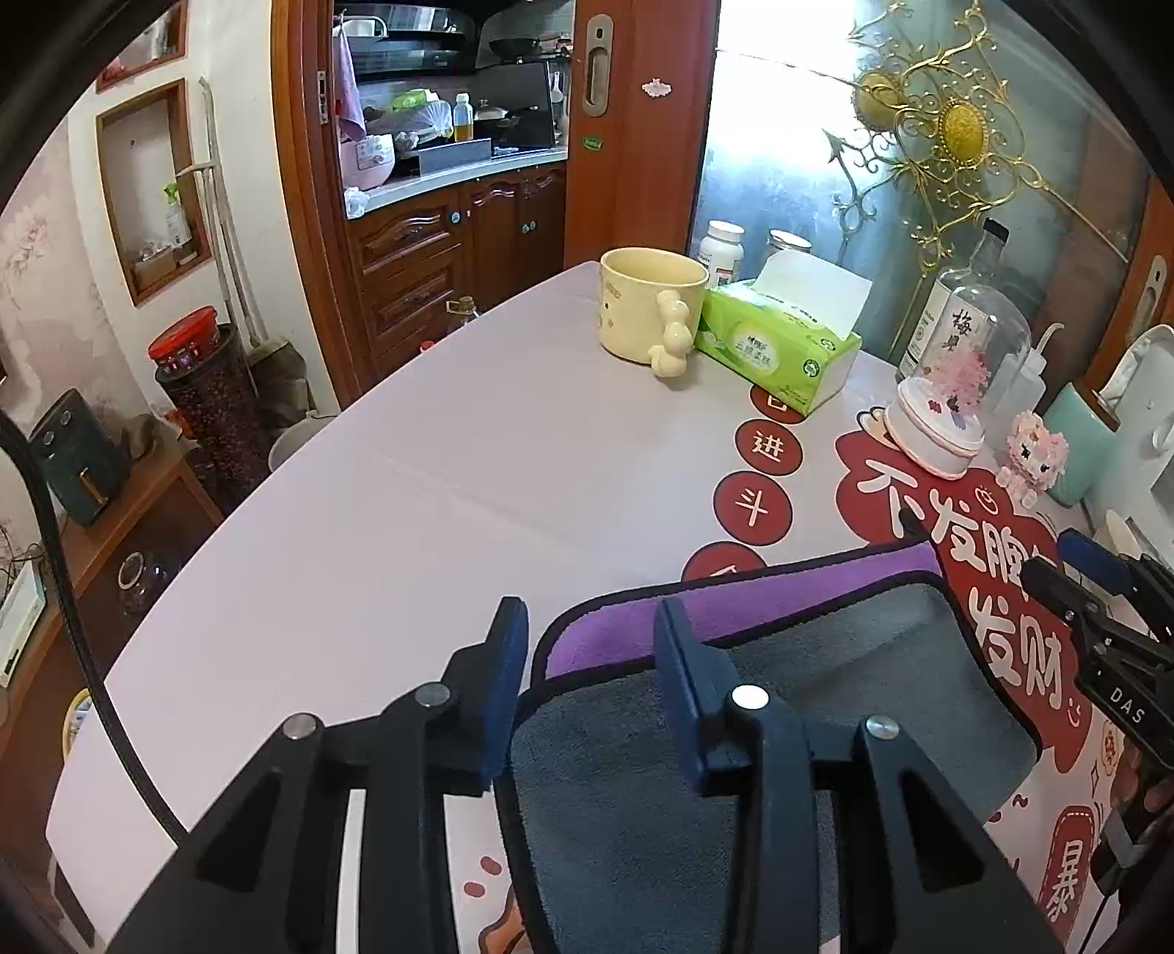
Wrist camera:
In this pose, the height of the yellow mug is 8 centimeters.
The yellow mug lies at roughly 33 centimeters from the camera.
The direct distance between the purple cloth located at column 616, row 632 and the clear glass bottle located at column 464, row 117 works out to 164 centimeters.
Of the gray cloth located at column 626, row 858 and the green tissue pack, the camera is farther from the green tissue pack.
